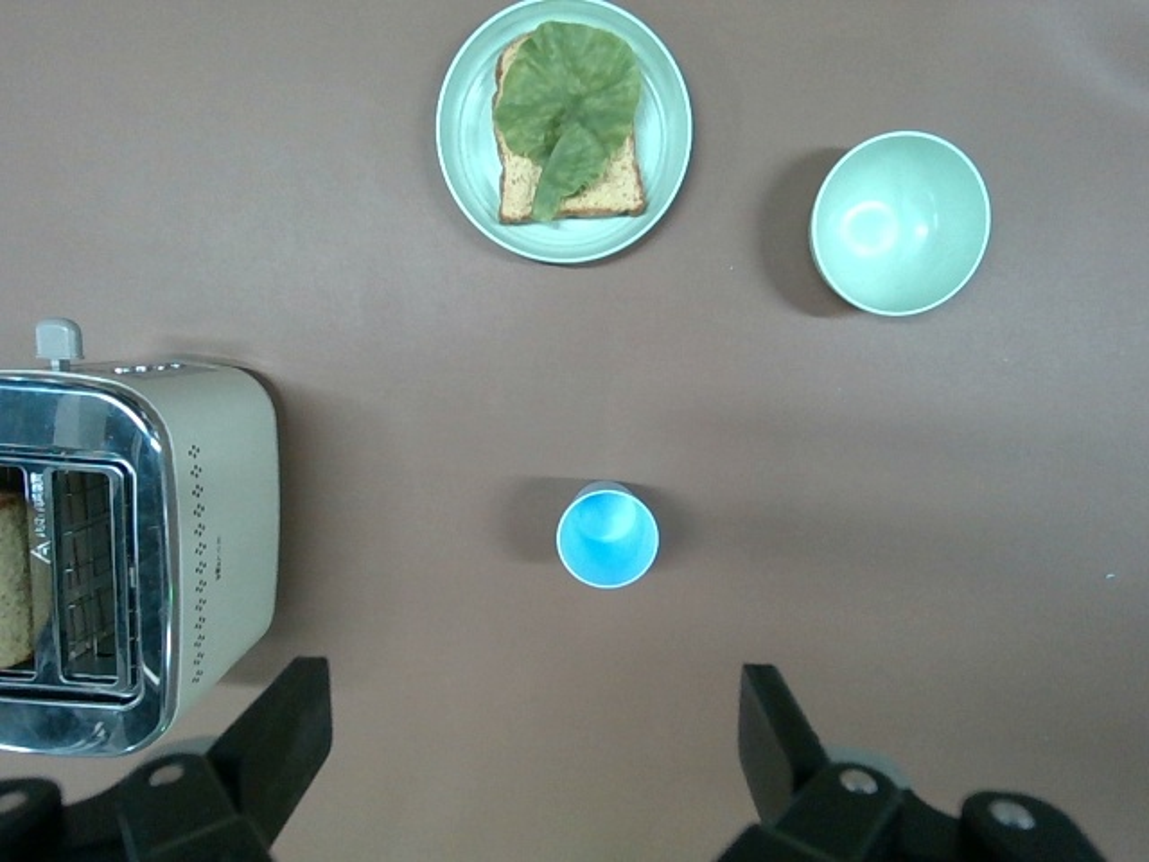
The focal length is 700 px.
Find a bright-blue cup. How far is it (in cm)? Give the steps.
Pixel: (607, 536)
Edges: (572, 573), (642, 504)
Size in the image = √((642 - 572)² + (573 - 504)²) = 98 px
Real size ≈ 8.2 cm
Distance from the camera = focal length · real size / size in the image = 700 · 8.2 / 98 = 58.6 cm
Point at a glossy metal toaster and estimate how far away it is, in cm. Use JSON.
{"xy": [135, 548], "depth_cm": 43.2}
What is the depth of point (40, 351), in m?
0.458
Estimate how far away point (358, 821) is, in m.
0.656
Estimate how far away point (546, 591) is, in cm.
62.2
